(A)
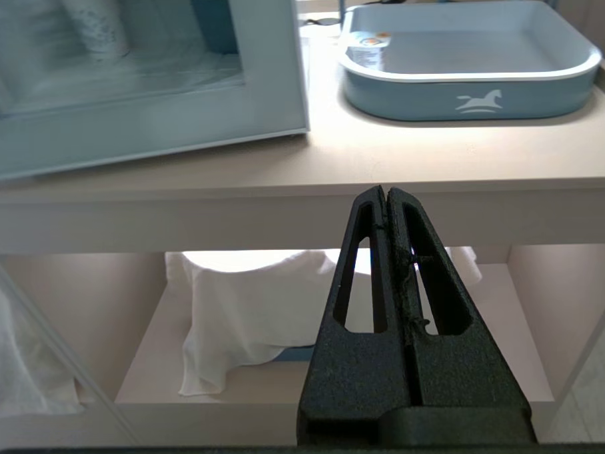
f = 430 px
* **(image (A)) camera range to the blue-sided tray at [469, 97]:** 510 millimetres.
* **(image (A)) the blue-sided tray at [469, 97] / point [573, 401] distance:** 1011 millimetres.
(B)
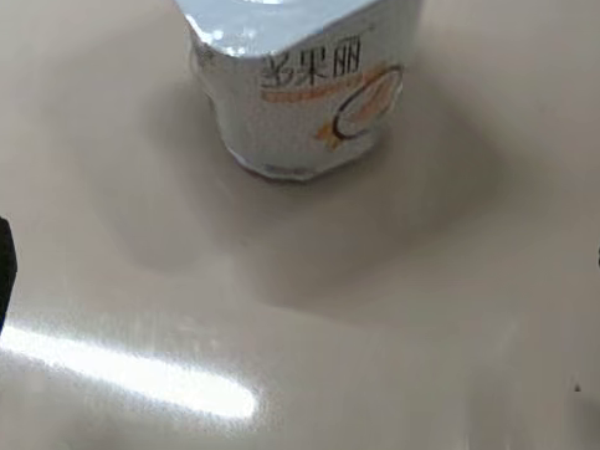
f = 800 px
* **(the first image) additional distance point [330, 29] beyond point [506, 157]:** 361 millimetres.
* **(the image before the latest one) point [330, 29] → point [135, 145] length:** 469 millimetres.
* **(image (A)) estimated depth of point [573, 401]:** 1100 millimetres.
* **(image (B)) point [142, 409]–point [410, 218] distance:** 71 millimetres.
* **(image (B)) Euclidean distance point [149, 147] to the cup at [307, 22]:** 70 millimetres.
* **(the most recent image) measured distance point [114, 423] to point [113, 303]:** 26 millimetres.
